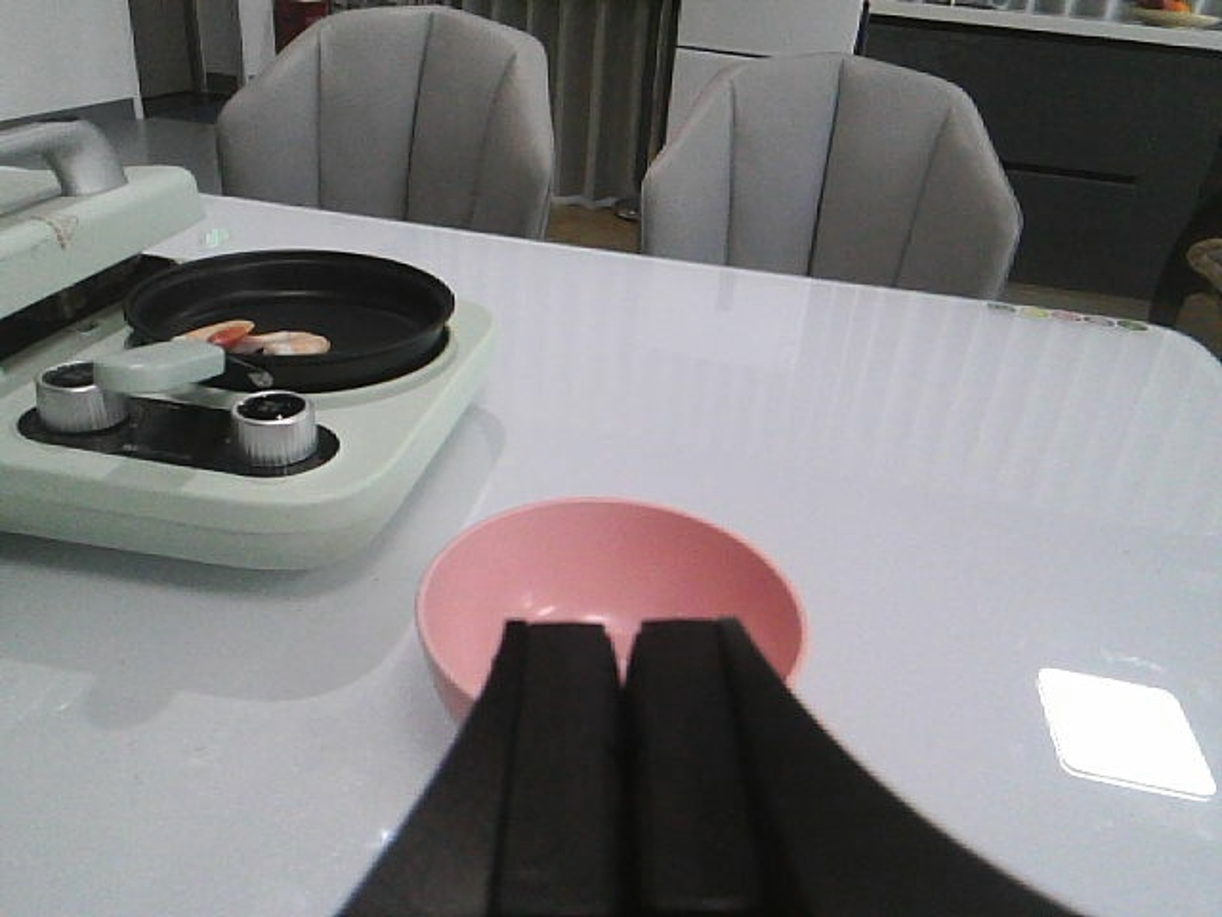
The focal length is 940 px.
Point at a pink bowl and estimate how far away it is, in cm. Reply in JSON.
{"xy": [617, 564], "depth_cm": 38.9}
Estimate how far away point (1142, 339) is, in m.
0.810
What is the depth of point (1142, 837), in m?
0.330
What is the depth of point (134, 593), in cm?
39.6
